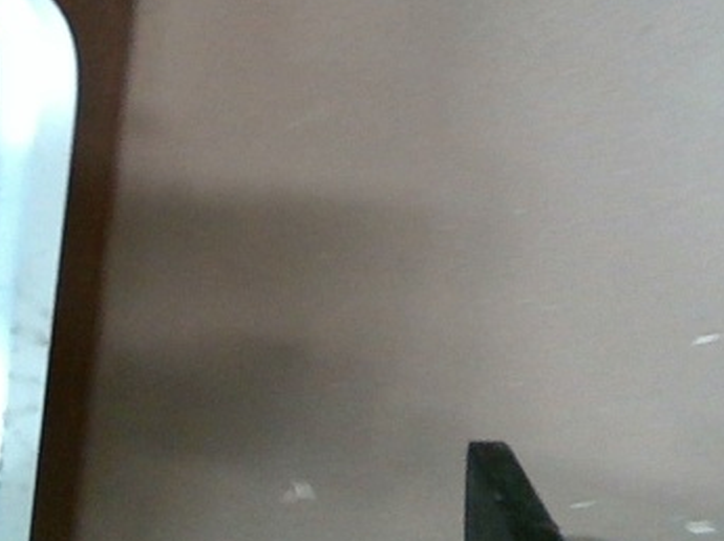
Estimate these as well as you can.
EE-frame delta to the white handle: left by 2.9 cm; up by 8.9 cm; back by 2.9 cm
